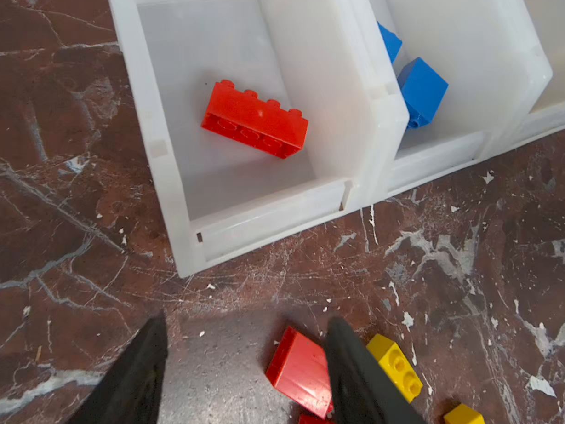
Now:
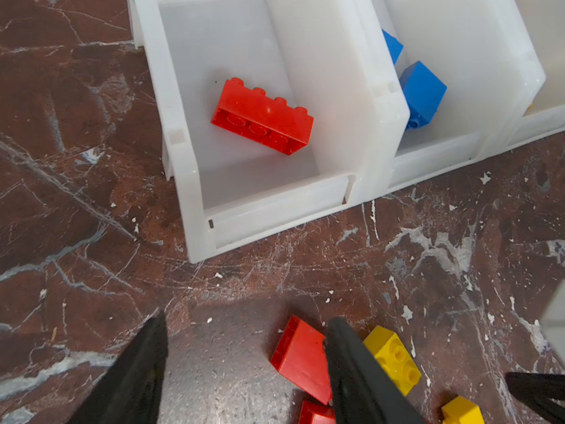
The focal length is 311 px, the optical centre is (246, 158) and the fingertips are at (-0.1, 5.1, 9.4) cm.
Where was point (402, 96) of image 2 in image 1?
[401, 97]
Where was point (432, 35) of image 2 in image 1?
[433, 30]
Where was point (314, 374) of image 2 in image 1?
[311, 387]
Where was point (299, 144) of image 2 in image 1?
[293, 149]
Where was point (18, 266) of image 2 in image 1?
out of view
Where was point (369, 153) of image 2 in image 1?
[366, 158]
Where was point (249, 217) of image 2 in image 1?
[240, 228]
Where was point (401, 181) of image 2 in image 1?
[401, 185]
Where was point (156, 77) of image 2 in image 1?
[135, 82]
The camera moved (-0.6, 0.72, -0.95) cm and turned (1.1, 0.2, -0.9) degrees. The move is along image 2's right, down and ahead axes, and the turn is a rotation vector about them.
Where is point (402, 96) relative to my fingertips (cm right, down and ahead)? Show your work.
In image 1: (401, 97)
Lens distortion: small
Corrected for the turn = (401, 97) rotated by (-1.1, -0.2, 0.9) degrees = (400, 106)
Parallax in y = 106 - 96 = 10 px
Pixels from centre = 106 - 158 = -52 px
Depth = (focal length * move down - pixels from centre * move ahead) / parallax = (311 * 0.72 - (-52) * (-0.95)) / 10 = (223.92 - 49.4) / 10 = 174.52 / 10 = 17.5 cm
Right of the camera ≈ 8.8 cm
Down from the camera ≈ -3.3 cm
Offset = (right, down, depth) - fingertips = (8.8, -3.3, 17.5) - (-0.1, 5.1, 9.4) = (8.9, -8.4, 8.1) cm
Between the fingers? no
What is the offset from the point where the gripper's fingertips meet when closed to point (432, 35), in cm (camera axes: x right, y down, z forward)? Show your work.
In image 1: (433, 30)
Lens distortion: small
Corrected for the turn = (433, 30) rotated by (-1.1, -0.2, 0.9) degrees = (432, 40)
Parallax in y = 40 - 35 = 5 px, too small to triangulate
Depth ≈ 25.7 cm
Right of the camera ≈ 15.4 cm
Down from the camera ≈ -9.5 cm
Offset = (right, down, depth) - fingertips = (15.4, -9.5, 25.7) - (-0.1, 5.1, 9.4) = (15.5, -14.6, 16.3) cm
Between the fingers? no
